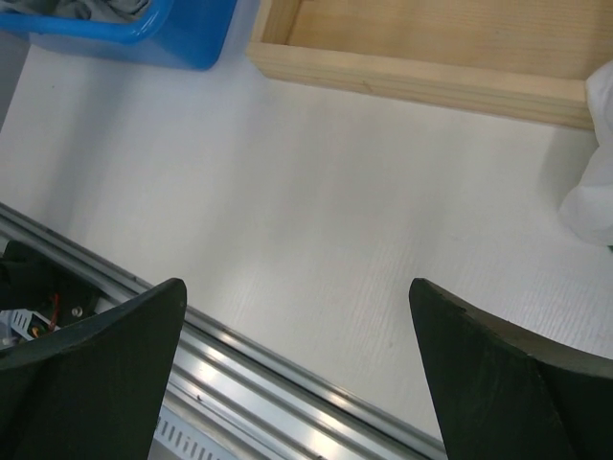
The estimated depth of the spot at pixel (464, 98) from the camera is 32.7 cm.
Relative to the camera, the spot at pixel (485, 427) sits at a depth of 8.9 cm.
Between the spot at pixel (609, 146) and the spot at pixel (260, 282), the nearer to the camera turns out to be the spot at pixel (609, 146).
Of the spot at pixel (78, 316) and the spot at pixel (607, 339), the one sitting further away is the spot at pixel (78, 316).
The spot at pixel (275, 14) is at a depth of 39.1 cm.
